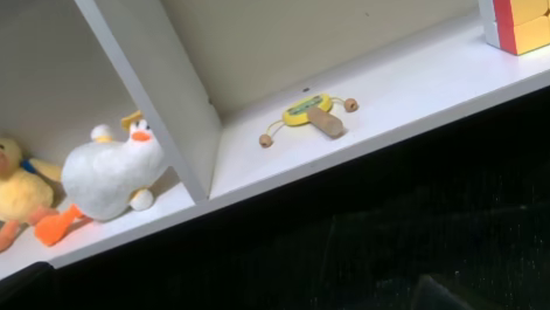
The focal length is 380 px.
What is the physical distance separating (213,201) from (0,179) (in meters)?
0.281

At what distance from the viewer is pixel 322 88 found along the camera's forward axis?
409mm

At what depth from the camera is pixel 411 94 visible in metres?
0.323

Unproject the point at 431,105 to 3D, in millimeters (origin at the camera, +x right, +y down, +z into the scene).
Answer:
(115, -36, 294)

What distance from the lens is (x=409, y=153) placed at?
1.240 ft

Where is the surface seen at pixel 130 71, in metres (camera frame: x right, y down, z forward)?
(-0.101, -0.058, 0.259)

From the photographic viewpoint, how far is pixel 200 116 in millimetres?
371

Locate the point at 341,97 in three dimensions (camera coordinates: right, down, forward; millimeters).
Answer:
(63, -55, 372)

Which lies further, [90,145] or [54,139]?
[54,139]

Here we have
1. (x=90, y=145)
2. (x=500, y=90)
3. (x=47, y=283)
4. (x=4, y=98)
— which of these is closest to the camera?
(x=47, y=283)

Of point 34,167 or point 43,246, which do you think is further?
point 34,167

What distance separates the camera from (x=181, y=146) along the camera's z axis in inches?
11.58

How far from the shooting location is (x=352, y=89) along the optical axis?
1.236 ft

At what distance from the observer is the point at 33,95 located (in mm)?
417

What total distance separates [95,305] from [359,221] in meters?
0.283

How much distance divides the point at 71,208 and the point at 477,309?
368 mm

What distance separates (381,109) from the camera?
0.321 m

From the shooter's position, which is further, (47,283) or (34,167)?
(34,167)

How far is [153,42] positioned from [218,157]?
12.1 centimetres

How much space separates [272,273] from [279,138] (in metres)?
0.119

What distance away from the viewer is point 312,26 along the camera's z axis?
419 mm

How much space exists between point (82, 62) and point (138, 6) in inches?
5.86

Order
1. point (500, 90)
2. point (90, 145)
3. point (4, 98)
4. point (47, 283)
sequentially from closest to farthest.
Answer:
point (47, 283) → point (500, 90) → point (90, 145) → point (4, 98)
